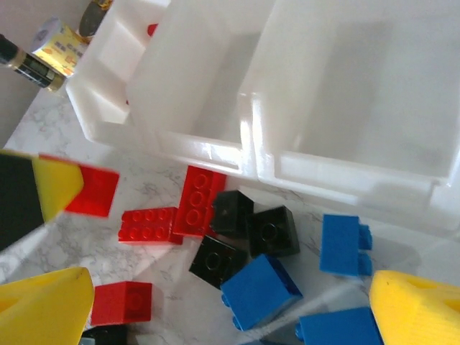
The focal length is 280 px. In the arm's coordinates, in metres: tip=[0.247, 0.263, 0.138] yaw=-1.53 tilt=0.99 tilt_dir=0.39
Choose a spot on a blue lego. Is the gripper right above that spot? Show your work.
Blue lego: at (261, 291)
Going straight down, the gripper lands at: (317, 301)
Error right in the image ≈ -0.028 m
Error up in the image ≈ 0.005 m
Image right, in the arm's axes = (cos(yaw), sin(yaw)) = (cos(-1.53), sin(-1.53)) = (0.041, -0.999)
Image up, in the arm's axes = (-sin(yaw), cos(yaw)) = (0.999, 0.041)
Move = error right × image right + error up × image up = -0.028 × (0.041, -0.999) + 0.005 × (0.999, 0.041) = (0.004, 0.028) m
Target = tip + move = (0.247, 0.263) + (0.004, 0.028) = (0.251, 0.291) m
Length of the move = √(0.004² + 0.028²) = 0.028 m
Lined up (within 0.02 m)? 0.028 ≥ 0.02, so no
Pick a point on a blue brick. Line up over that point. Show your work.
Blue brick: at (352, 326)
Going straight down, the gripper lands at: (317, 301)
Error right in the image ≈ 0.023 m
Error up in the image ≈ -0.014 m
Image right, in the arm's axes = (cos(yaw), sin(yaw)) = (cos(-1.53), sin(-1.53)) = (0.041, -0.999)
Image up, in the arm's axes = (-sin(yaw), cos(yaw)) = (0.999, 0.041)
Move = error right × image right + error up × image up = 0.023 × (0.041, -0.999) + (-0.014) × (0.999, 0.041) = (-0.013, -0.024) m
Target = tip + move = (0.247, 0.263) + (-0.013, -0.024) = (0.234, 0.239) m
Length of the move = √((-0.013)² + (-0.024)²) = 0.027 m
Lined up to begin with (within 0.02 m)? 0.027 ≥ 0.02, so no
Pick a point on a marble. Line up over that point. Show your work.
Marble: at (190, 315)
Going straight down, the gripper lands at: (317, 301)
Error right in the image ≈ -0.103 m
Error up in the image ≈ -0.009 m
Image right, in the arm's axes = (cos(yaw), sin(yaw)) = (cos(-1.53), sin(-1.53)) = (0.041, -0.999)
Image up, in the arm's axes = (-sin(yaw), cos(yaw)) = (0.999, 0.041)
Move = error right × image right + error up × image up = -0.103 × (0.041, -0.999) + (-0.009) × (0.999, 0.041) = (-0.013, 0.103) m
Target = tip + move = (0.247, 0.263) + (-0.013, 0.103) = (0.234, 0.366) m
Length of the move = √((-0.013)² + 0.103²) = 0.104 m
Lined up to begin with (within 0.02 m)? 0.104 ≥ 0.02, so no
